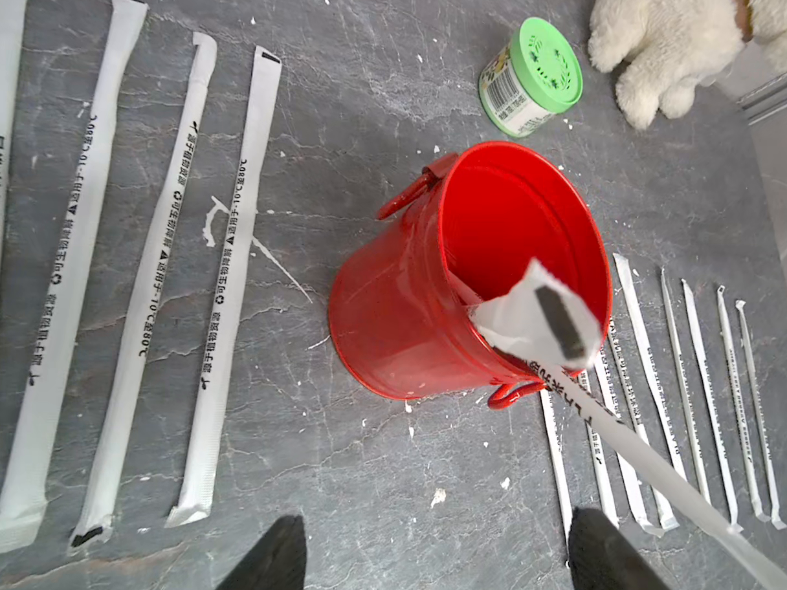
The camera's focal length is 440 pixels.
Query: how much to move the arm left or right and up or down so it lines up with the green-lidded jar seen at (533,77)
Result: 6.7 cm to the right and 7.8 cm up.
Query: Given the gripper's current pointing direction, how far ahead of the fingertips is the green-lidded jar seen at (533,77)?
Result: Around 27.9 cm forward.
